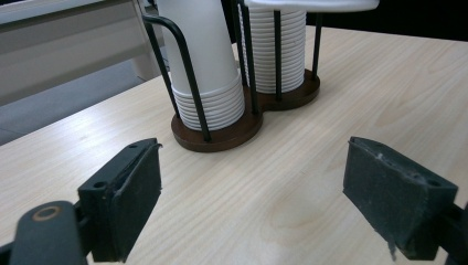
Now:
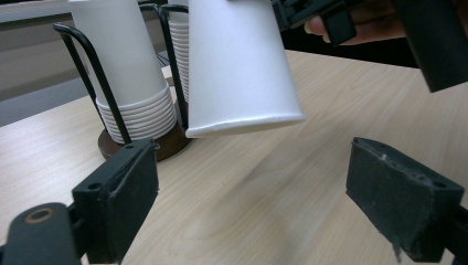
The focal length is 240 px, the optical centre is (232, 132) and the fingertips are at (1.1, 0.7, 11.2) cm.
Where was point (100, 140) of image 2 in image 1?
[174, 126]
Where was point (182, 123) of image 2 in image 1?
[252, 110]
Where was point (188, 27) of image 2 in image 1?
[261, 11]
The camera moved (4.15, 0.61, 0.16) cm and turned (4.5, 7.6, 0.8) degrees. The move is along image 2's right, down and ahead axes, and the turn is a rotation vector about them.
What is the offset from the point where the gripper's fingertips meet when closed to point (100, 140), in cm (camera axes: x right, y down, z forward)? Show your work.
Match in image 1: (174, 126)
Lens distortion: small
Corrected for the turn = (174, 126) rotated by (-4.5, -7.6, -0.8) degrees = (139, 146)
Parallax in x = 139 - 100 = 39 px
Pixels from centre = 139 - 232 = -93 px
Depth = (focal length · move right - pixels from centre · move ahead) / parallax = (240 · 4.15 - (-93) · 0.16) / 39 = (996 - (-14.88)) / 39 = 1010.88 / 39 = 25.9 cm
Right of the camera ≈ -14.4 cm
Down from the camera ≈ 1.0 cm
From the fingertips = (right, down, depth) - fingertips = (-14.4, 1.0, 25.9) - (1.1, 0.7, 11.2) = (-15.5, 0.3, 14.7) cm
Between the fingers? no
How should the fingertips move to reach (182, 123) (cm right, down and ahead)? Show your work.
Match in image 1: (252, 110)
Lens distortion: small
Corrected for the turn = (252, 110) rotated by (-4.5, -7.6, -0.8) degrees = (220, 129)
Parallax in x = 220 - 182 = 38 px
Pixels from centre = 220 - 232 = -12 px
Depth = (focal length · move right - pixels from centre · move ahead) / parallax = (240 · 4.15 - (-12) · 0.16) / 38 = (996 - (-1.92)) / 38 = 997.92 / 38 = 26.3 cm
Right of the camera = (x - centre x) · depth / focal length = (182 - 232) · 26.3 / 240 = -5.5 cm
Down from the camera = (y - centre y) · depth / focal length = (123 - 132) · 26.3 / 240 = -1.0 cm
From the fingertips = (right, down, depth) - fingertips = (-5.5, -1.0, 26.3) - (1.1, 0.7, 11.2) = (-6.6, -1.7, 15.1) cm
Between the fingers? no
